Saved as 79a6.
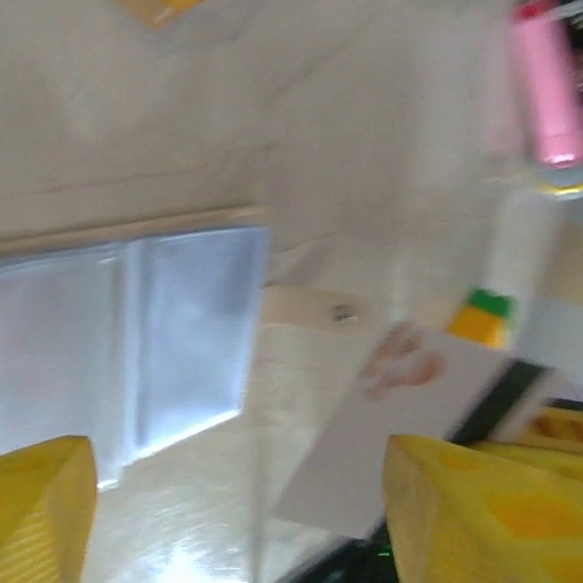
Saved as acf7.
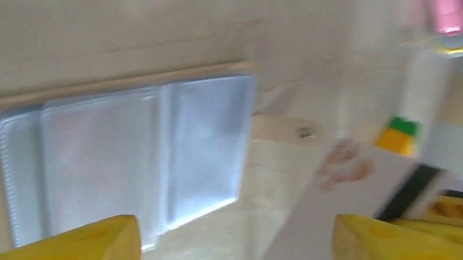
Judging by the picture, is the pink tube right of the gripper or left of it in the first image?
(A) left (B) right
B
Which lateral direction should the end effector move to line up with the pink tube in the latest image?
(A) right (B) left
A
